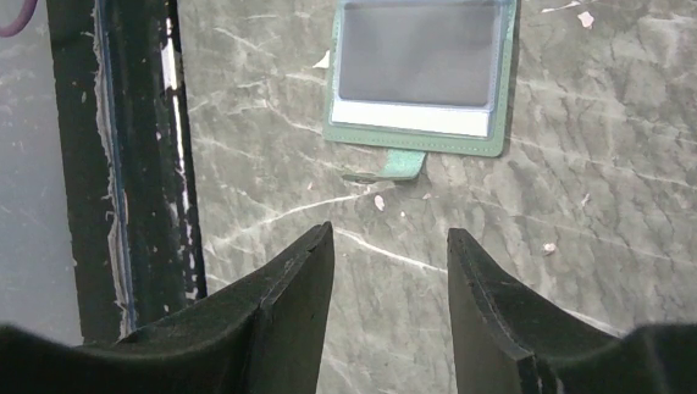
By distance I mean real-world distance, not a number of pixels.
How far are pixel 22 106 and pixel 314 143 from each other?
0.894 feet

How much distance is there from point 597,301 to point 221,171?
0.779ft

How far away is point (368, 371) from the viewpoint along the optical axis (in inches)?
12.11

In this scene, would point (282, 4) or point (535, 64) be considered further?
point (282, 4)

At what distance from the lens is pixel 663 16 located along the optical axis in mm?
221

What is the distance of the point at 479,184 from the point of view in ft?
0.88

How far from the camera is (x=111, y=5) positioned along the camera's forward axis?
0.39 m

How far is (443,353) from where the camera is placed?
0.28 m

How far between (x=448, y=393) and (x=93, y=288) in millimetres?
274

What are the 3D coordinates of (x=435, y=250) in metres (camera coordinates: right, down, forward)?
(0.047, 0.029, 0.283)

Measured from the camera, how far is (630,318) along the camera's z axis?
0.24m

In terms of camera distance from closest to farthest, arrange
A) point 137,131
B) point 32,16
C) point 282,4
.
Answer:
point 282,4, point 137,131, point 32,16

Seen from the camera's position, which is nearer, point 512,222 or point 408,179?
point 512,222

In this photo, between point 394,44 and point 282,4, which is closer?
point 394,44

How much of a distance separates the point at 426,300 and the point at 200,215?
165 millimetres

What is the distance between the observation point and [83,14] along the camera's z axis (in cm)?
40.1

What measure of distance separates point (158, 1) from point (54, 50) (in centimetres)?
10.7

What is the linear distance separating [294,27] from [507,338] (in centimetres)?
28.2

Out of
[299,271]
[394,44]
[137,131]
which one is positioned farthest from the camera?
[137,131]

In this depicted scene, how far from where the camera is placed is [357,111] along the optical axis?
29.1 centimetres

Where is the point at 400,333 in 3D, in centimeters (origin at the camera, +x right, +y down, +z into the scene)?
(3.0, 7.6, 29.6)

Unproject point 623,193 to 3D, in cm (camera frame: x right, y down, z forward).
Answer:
(12.8, -0.2, 23.5)

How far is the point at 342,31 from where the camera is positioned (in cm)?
29.2
